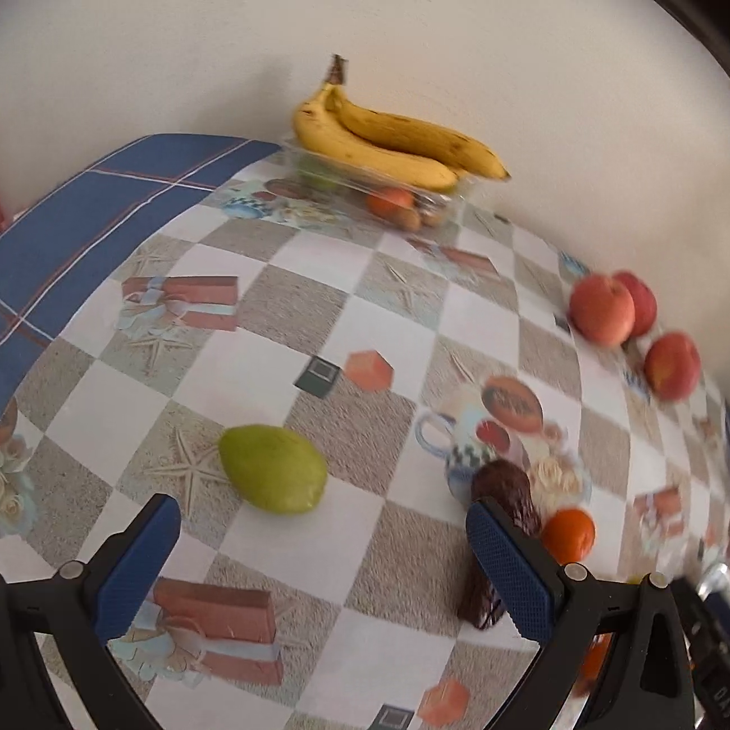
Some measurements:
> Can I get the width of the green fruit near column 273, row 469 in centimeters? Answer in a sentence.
The estimated width of the green fruit near column 273, row 469 is 4.6 cm.
